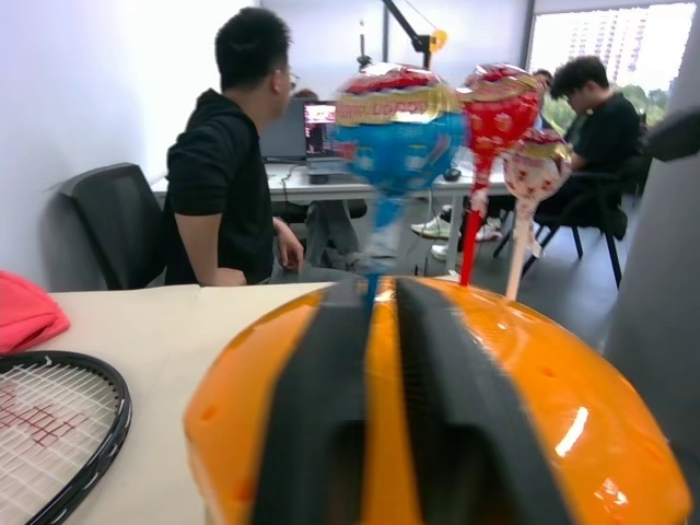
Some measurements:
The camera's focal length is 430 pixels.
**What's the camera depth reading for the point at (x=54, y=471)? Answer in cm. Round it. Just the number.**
34

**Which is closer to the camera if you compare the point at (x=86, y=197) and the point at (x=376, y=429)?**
point at (x=376, y=429)

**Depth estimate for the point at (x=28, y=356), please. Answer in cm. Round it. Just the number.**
47

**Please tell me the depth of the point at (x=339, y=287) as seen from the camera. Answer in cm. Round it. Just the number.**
10

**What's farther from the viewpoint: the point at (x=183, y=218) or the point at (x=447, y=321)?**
point at (x=183, y=218)

